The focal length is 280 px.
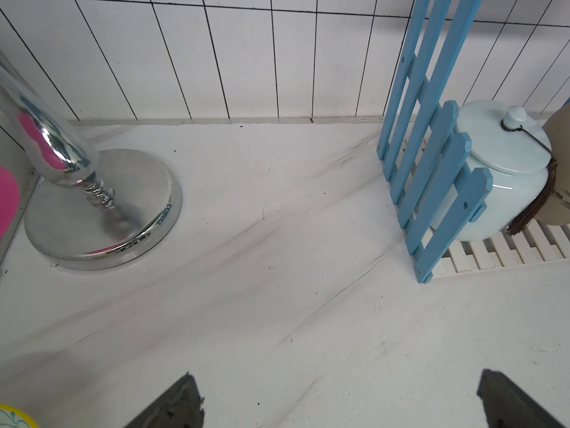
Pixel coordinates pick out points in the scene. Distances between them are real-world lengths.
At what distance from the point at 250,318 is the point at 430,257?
0.644ft

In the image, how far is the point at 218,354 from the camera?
281 mm

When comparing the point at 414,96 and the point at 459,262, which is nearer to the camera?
the point at 414,96

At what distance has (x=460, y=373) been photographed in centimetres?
25.6

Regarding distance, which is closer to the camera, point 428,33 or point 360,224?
point 428,33

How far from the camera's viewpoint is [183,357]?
28.1 cm

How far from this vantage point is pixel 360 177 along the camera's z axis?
390 mm

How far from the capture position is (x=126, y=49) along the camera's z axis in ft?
1.29

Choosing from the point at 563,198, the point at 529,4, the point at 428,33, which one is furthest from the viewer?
the point at 529,4

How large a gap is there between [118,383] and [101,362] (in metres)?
0.03

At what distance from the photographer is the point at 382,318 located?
289mm

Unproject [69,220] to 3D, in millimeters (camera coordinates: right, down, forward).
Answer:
(-220, 8, 339)

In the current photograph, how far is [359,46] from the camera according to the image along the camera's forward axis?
395 millimetres

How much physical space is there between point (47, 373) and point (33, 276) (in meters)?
0.10

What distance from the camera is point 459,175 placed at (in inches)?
8.73

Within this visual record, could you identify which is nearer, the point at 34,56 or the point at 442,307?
the point at 442,307

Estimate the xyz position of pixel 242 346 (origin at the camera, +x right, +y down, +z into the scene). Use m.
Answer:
(-0.038, 0.121, 0.283)

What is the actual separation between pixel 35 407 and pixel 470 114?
45.6 cm

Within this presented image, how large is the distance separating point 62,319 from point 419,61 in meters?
0.41

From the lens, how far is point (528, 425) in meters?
0.06

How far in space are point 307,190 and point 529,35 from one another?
0.41 m

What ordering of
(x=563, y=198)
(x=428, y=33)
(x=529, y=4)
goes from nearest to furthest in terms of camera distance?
(x=428, y=33)
(x=563, y=198)
(x=529, y=4)

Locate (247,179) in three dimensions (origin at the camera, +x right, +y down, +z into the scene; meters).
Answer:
(-0.046, -0.042, 0.391)
